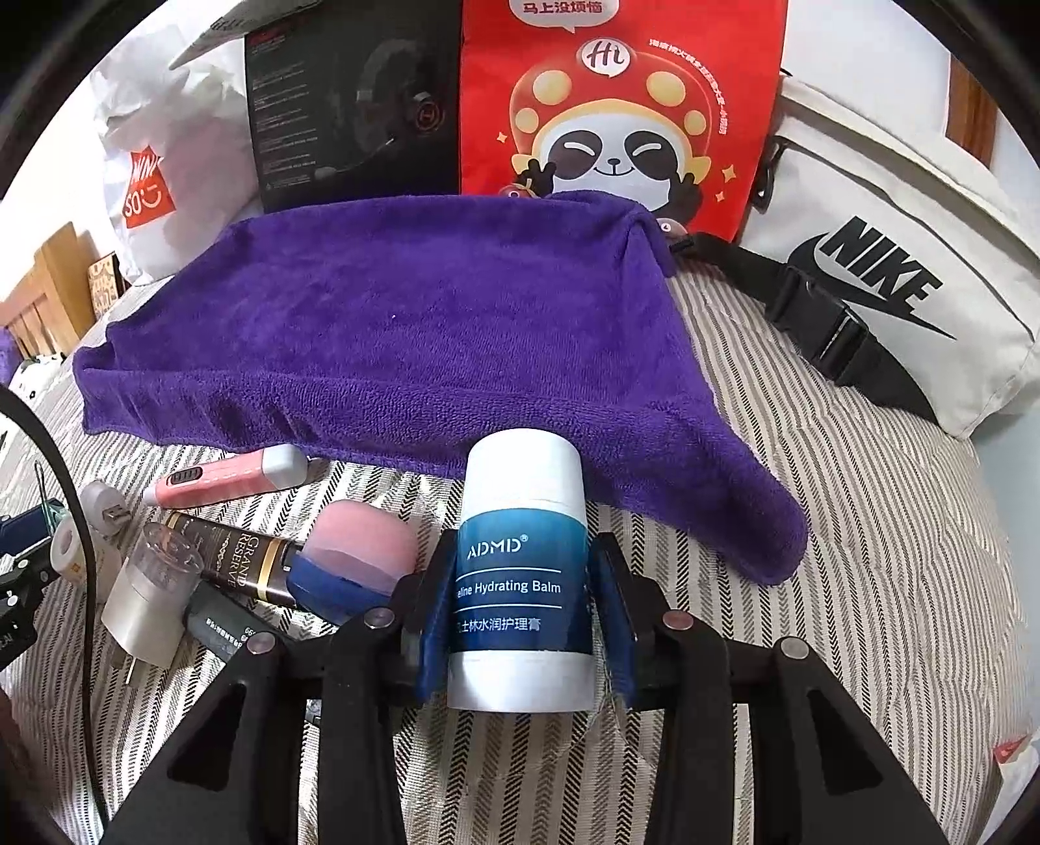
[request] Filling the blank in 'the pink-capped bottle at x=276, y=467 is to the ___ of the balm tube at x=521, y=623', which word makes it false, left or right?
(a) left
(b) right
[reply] (b)
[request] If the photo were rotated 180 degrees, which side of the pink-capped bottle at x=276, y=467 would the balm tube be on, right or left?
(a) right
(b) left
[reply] (b)
